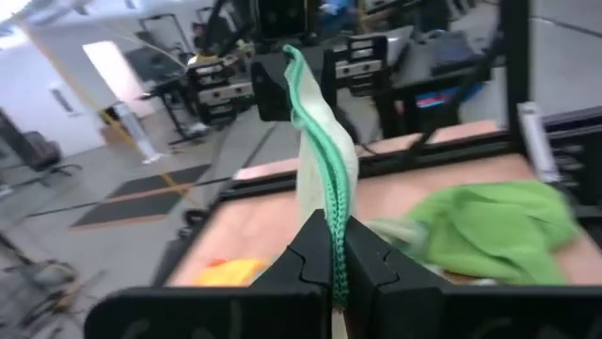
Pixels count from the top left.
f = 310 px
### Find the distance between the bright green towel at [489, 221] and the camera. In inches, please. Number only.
18

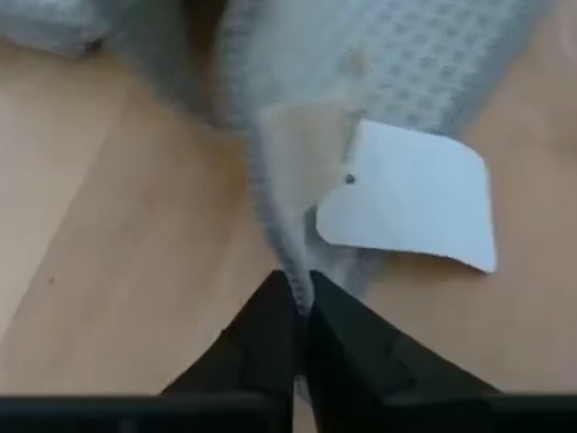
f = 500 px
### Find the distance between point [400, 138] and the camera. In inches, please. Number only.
5

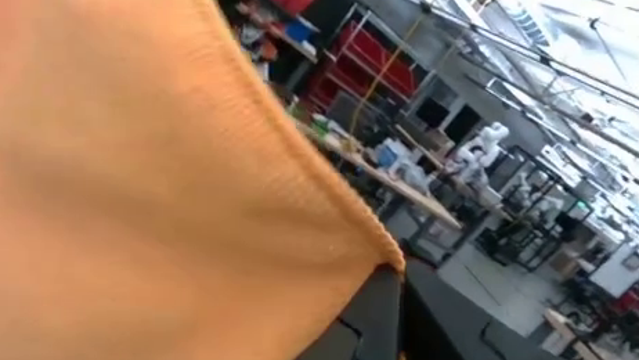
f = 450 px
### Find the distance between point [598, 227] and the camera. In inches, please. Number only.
182

